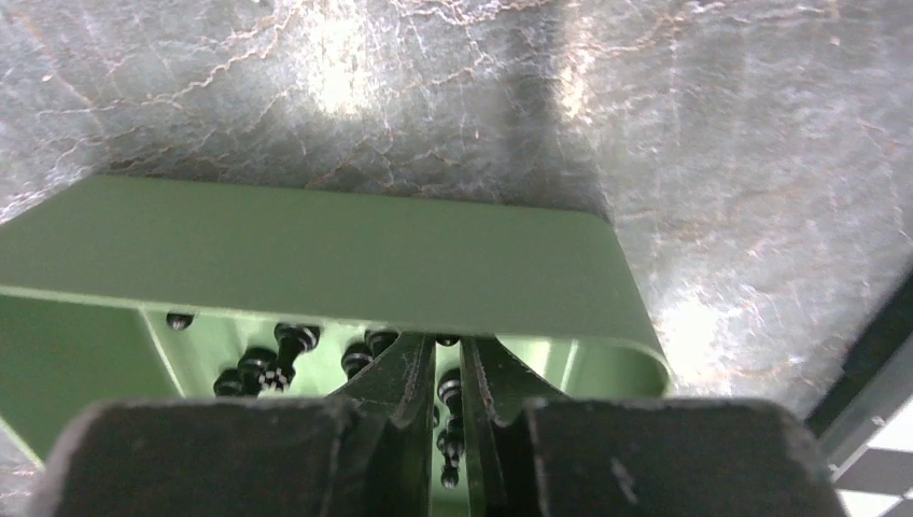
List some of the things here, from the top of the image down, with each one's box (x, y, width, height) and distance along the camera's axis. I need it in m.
1. black chess piece: [237, 347, 41, 49], 0.189 m
2. black chess piece: [213, 368, 31, 28], 0.199 m

